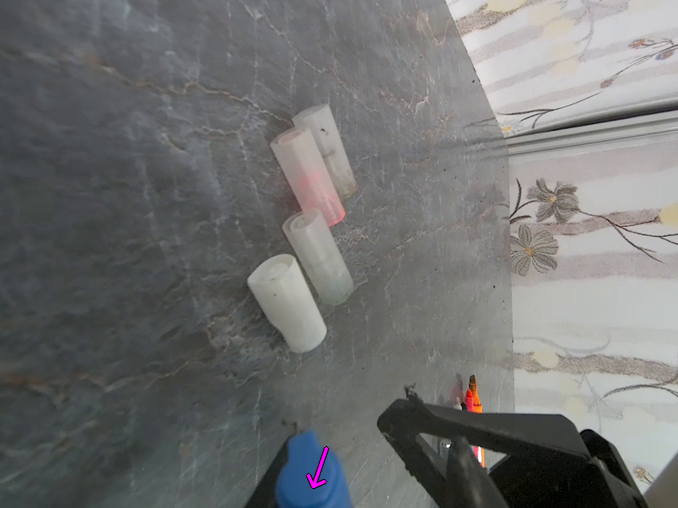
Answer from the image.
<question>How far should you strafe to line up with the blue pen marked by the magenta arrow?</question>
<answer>Left 12 mm.</answer>
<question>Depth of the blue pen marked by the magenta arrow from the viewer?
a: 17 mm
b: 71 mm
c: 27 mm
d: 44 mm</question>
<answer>b: 71 mm</answer>
